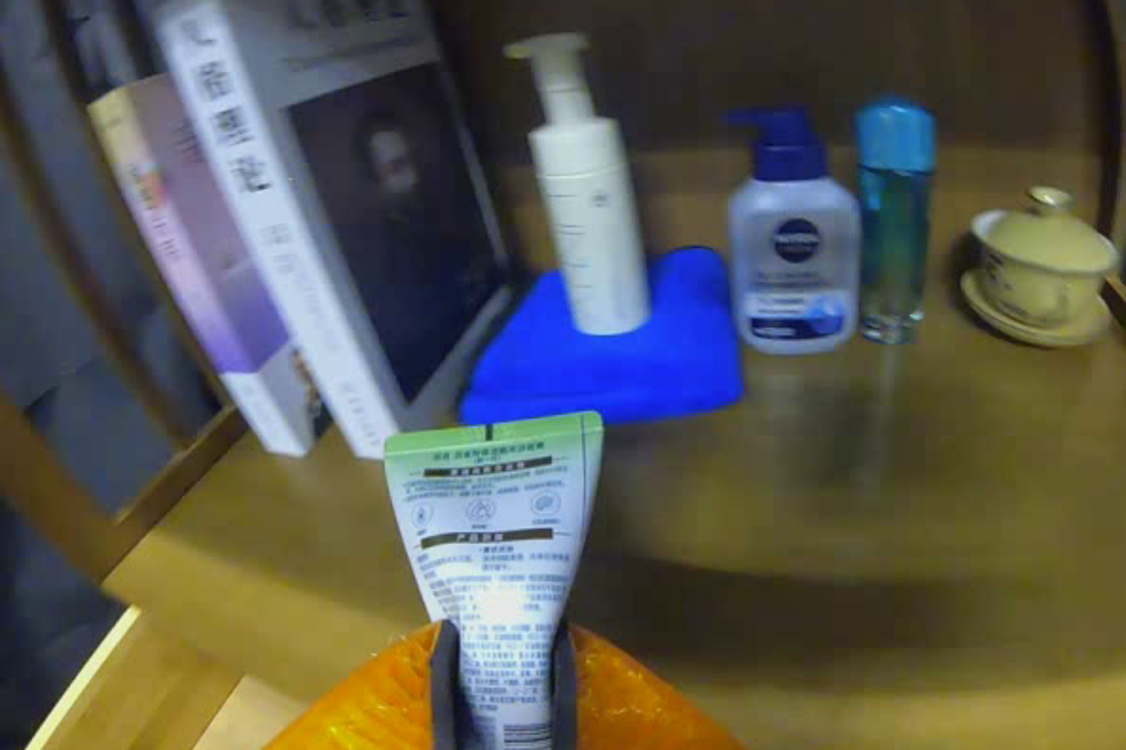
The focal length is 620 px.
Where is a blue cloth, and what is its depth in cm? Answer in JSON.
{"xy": [656, 372], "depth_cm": 27.5}
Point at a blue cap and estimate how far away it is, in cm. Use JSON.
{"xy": [791, 158], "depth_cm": 22.7}
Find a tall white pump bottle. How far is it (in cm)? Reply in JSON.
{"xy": [581, 154], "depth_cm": 26.3}
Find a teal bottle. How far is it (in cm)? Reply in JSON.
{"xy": [891, 125], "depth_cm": 20.6}
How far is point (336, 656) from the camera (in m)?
0.21
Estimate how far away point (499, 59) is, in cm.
33.5
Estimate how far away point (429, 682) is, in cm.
10.7
